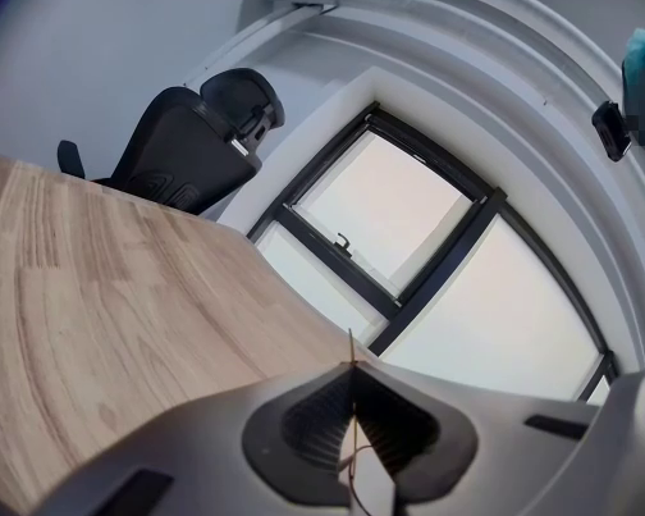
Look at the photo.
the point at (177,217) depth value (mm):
428
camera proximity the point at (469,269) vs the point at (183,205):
point at (183,205)
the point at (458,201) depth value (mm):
859
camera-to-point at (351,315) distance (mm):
924
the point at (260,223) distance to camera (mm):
994
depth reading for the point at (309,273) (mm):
992
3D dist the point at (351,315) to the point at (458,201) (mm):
834
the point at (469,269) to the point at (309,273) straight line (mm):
836
